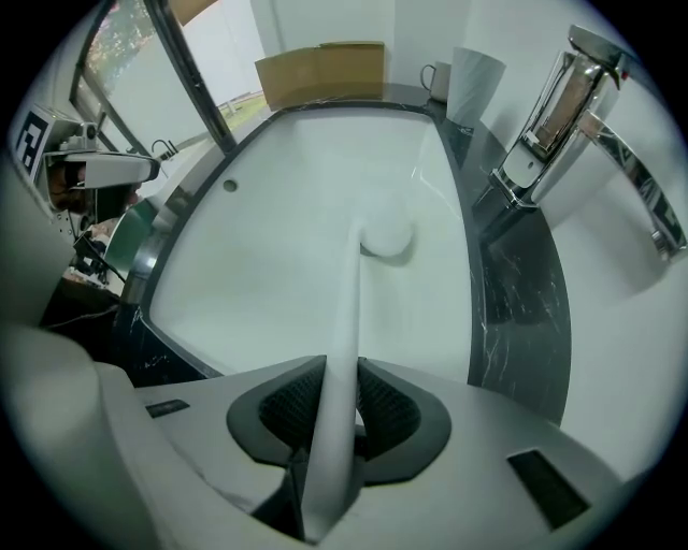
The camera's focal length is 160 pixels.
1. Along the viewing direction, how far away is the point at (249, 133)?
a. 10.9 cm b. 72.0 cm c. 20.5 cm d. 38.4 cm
c
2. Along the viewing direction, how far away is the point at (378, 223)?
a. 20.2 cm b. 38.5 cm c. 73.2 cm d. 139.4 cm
a
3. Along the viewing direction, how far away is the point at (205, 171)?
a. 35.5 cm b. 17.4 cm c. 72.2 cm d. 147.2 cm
b
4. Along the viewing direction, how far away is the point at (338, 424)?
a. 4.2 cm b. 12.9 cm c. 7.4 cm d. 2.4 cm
c
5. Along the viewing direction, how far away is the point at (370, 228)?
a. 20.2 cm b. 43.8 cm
a
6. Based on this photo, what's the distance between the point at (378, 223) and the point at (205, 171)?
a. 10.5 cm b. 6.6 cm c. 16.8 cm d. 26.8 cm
d
